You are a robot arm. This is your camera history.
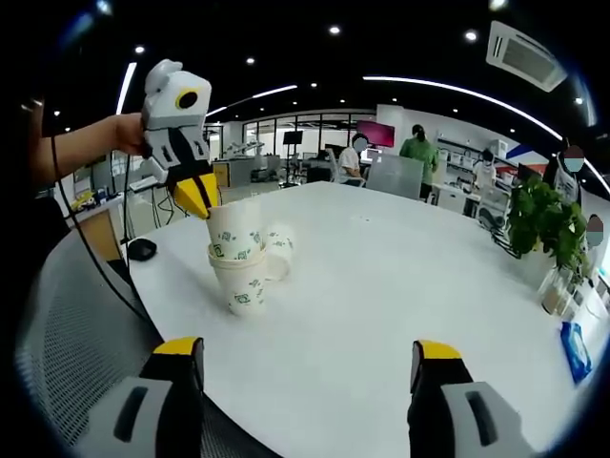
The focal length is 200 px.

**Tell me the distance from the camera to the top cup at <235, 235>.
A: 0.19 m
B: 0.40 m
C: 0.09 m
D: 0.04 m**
A

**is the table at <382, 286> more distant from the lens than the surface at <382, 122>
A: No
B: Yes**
A

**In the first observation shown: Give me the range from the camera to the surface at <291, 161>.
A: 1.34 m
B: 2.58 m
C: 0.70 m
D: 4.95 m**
D

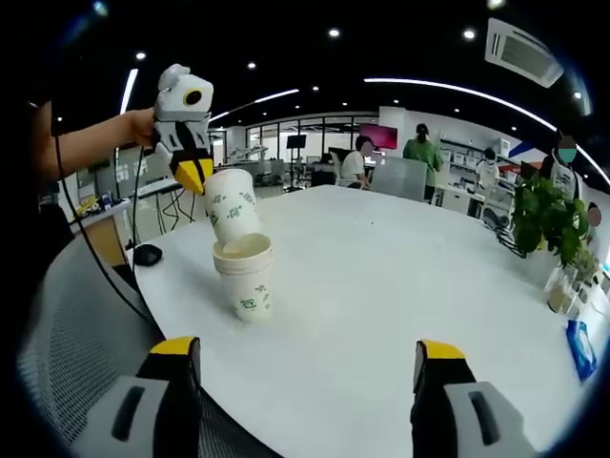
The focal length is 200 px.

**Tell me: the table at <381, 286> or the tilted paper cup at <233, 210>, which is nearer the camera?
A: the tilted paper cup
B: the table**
A

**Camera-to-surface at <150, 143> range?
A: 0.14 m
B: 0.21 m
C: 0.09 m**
B

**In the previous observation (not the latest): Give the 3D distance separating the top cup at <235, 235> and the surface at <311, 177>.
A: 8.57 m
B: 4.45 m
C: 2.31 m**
B

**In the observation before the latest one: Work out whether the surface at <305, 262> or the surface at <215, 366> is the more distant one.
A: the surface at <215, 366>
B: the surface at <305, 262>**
B

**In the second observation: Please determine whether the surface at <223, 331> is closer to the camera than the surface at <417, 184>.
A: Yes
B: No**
A

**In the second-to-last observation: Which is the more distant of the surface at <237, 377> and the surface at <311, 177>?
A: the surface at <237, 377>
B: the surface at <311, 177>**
B

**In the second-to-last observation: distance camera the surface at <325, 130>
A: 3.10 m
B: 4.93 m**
B

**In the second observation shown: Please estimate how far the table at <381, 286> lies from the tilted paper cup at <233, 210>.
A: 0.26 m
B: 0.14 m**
A

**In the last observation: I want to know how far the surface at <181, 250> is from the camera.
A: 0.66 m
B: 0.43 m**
B

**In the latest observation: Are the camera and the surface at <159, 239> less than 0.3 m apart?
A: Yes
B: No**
B

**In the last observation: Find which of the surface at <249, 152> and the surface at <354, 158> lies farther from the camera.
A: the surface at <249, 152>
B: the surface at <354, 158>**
A

